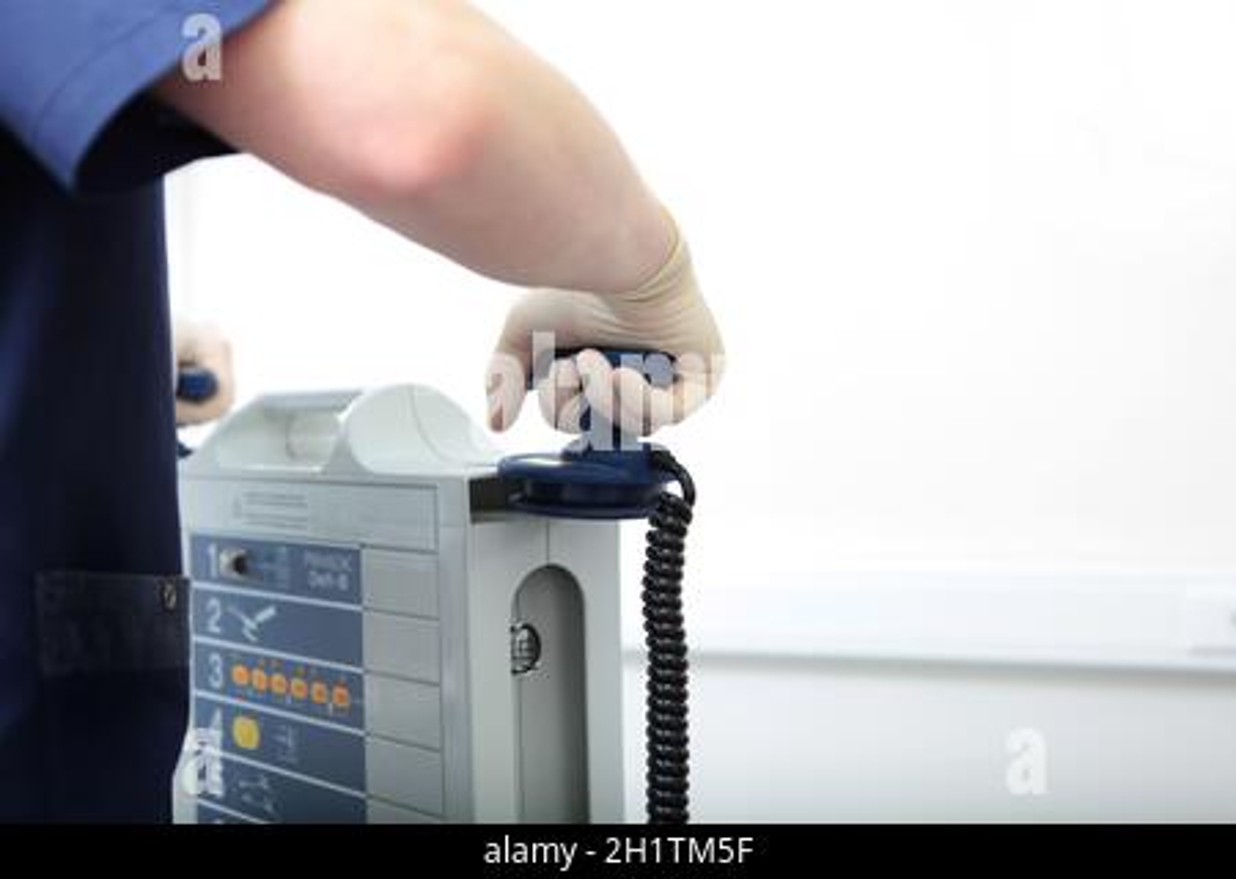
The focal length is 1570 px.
Looking at the picture, what's the actual width of the coiled black cable at 668,646? [cm] Answer in JSON. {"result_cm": 1.9}
Before I do anything, I need to know how wide the white machine housing is. [cm] Answer in JSON. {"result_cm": 29.7}
Tell me the distance from the camera to the coiled black cable at 668,646. [cm] Answer in JSON. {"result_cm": 77.6}
Camera distance of the latex glove at 611,328? [cm] Answer in JSON. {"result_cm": 77.1}
